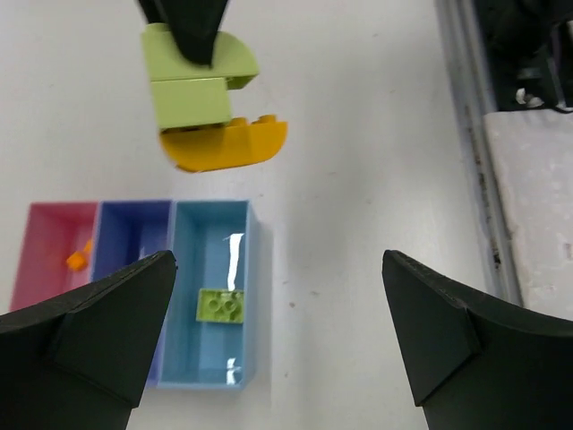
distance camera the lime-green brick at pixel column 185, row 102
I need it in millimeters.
about 149 millimeters

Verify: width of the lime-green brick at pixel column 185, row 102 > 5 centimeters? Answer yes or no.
no

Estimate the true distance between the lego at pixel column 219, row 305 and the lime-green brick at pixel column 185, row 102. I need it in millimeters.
about 246 millimeters

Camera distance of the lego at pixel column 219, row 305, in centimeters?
about 35.3 centimeters

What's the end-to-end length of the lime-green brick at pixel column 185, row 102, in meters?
about 0.031 meters

